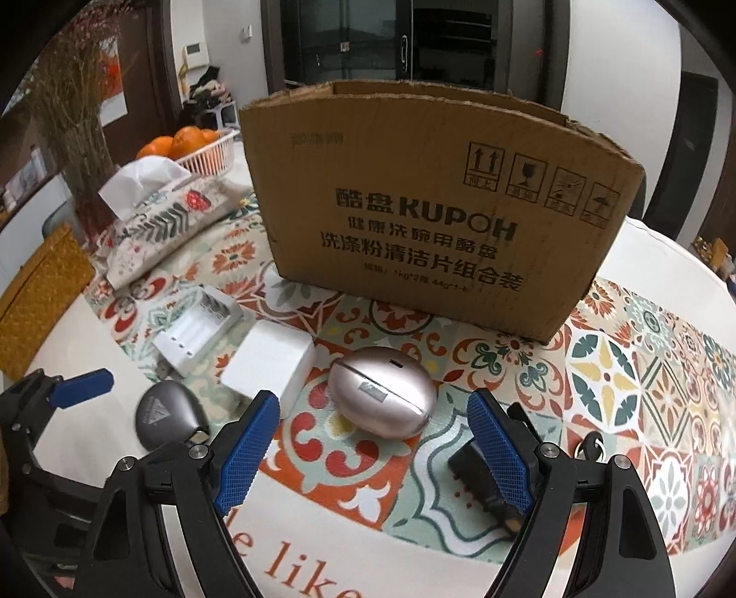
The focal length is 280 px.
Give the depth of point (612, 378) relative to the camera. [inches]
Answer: 6.4 inches
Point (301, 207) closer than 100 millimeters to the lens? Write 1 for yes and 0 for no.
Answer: 0
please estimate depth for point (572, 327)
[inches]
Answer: 7.8 inches
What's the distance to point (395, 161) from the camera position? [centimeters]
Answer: 12.4 centimeters
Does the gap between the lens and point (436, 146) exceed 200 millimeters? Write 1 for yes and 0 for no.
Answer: 0
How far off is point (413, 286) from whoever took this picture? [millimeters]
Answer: 189 millimeters
